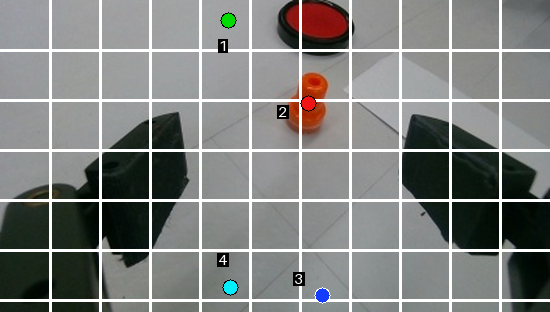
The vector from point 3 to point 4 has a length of 45 millimeters.
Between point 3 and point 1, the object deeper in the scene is point 1.
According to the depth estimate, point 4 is 134 millimeters from the camera.
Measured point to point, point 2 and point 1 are 133 millimeters apart.
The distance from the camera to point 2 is 175 millimeters.
